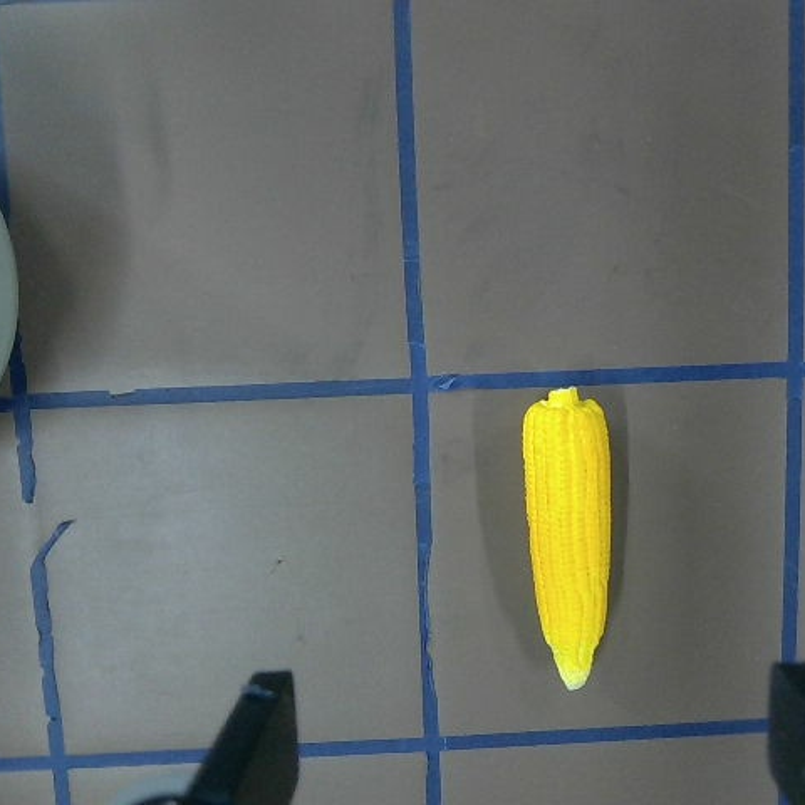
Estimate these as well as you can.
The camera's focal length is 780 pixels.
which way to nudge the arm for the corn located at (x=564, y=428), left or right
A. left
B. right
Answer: B
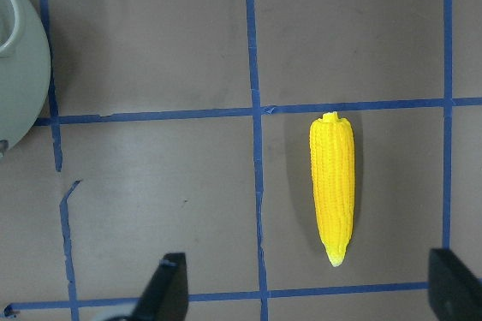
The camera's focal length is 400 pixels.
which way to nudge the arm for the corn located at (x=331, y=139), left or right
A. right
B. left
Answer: A
